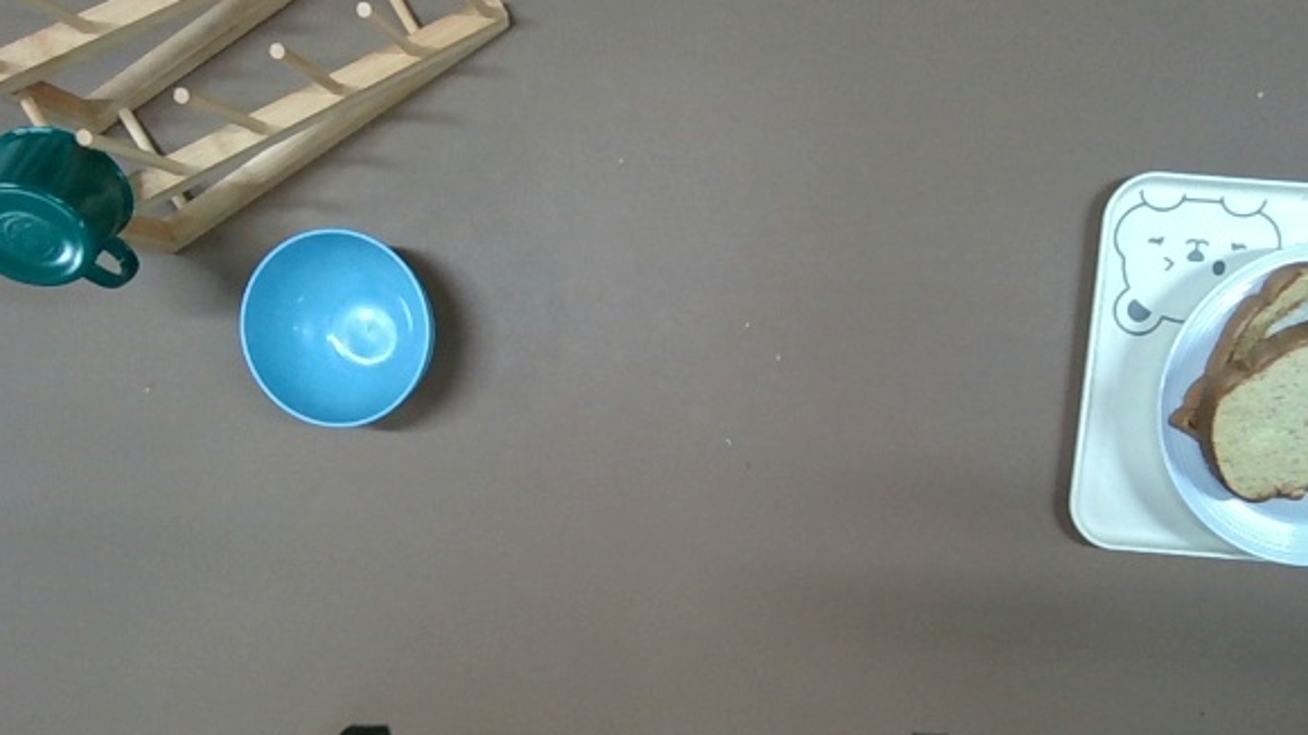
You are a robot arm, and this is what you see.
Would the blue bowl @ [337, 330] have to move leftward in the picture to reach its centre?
no
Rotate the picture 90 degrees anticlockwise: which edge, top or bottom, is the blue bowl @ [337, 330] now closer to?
bottom
